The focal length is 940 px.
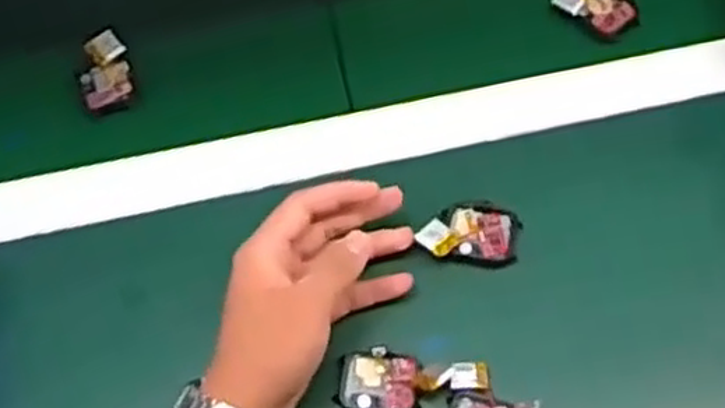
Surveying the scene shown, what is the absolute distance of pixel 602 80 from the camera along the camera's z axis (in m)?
0.63

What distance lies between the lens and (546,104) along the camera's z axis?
0.63 metres

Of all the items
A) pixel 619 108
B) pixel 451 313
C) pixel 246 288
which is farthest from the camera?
pixel 619 108

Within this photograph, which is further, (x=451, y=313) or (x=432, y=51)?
(x=432, y=51)

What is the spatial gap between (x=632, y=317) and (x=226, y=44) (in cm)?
32.0

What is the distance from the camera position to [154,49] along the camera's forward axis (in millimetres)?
638

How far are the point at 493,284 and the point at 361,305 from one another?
0.263ft

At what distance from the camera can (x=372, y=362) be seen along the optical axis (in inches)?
20.79

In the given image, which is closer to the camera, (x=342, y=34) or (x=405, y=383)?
(x=405, y=383)

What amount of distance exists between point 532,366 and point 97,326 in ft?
0.94

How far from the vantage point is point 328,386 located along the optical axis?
1.719 ft

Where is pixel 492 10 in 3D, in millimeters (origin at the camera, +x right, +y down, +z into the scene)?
(89, -133, 641)

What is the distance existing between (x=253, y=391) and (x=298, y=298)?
2.07 inches

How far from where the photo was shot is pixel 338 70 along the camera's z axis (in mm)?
642

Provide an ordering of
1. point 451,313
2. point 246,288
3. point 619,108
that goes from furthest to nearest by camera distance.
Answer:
point 619,108 → point 451,313 → point 246,288

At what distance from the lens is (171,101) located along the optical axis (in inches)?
24.98

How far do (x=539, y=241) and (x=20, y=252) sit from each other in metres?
0.32

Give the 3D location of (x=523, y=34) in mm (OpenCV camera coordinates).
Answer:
(111, -117, 643)

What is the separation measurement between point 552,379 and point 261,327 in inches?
6.63

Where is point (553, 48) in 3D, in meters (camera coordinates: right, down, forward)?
(0.133, -0.108, 0.643)

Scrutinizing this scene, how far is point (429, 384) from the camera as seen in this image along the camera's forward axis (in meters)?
0.51

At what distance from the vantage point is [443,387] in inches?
20.48

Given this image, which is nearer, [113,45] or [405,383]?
[405,383]
